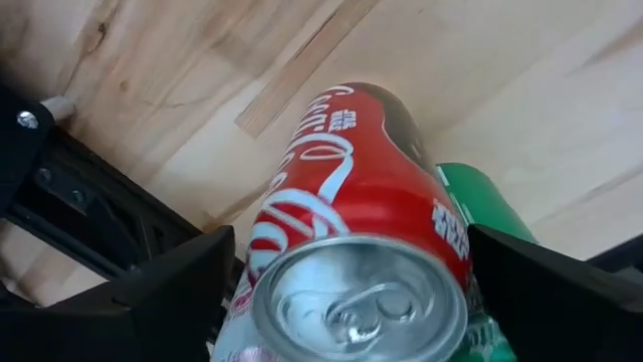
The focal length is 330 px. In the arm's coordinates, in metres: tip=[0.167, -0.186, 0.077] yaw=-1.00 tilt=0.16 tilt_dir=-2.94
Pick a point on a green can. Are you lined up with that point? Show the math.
Green can: pixel (486, 205)
Going straight down, the gripper lands at: (353, 240)
Offset right in the image ≈ 0.062 m
Offset up in the image ≈ -0.011 m, after correcting for the viewing angle (in raw pixels, the point is above the landing spot)
Image right, in the arm's axes = (cos(yaw), sin(yaw)) = (cos(-1.00), sin(-1.00)) = (0.540, -0.841)
Image up, in the arm's axes = (-sin(yaw), cos(yaw)) = (0.841, 0.540)
Move = offset right × image right + offset up × image up = 0.062 × (0.540, -0.841) + (-0.011) × (0.841, 0.540) = (0.024, -0.058) m
New position = tip + move = (0.167, -0.186) + (0.024, -0.058) = (0.191, -0.244) m
Length of the move = √(0.024² + (-0.058)²) = 0.063 m
Lined up (within 0.02 m)? 0.063 ≥ 0.02, so no
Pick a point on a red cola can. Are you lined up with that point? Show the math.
Red cola can: pixel (351, 231)
Going straight down, the gripper lands at: (353, 240)
Offset right in the image ≈ -0.002 m
Offset up in the image ≈ 0.024 m
Image right, in the arm's axes = (cos(yaw), sin(yaw)) = (cos(-1.00), sin(-1.00)) = (0.540, -0.841)
Image up, in the arm's axes = (-sin(yaw), cos(yaw)) = (0.841, 0.540)
Move = offset right × image right + offset up × image up = -0.002 × (0.540, -0.841) + 0.024 × (0.841, 0.540) = (0.019, 0.015) m
New position = tip + move = (0.167, -0.186) + (0.019, 0.015) = (0.186, -0.171) m
Length of the move = √(0.019² + 0.015²) = 0.024 m
Lined up (within 0.02 m)? 0.024 ≥ 0.02, so no
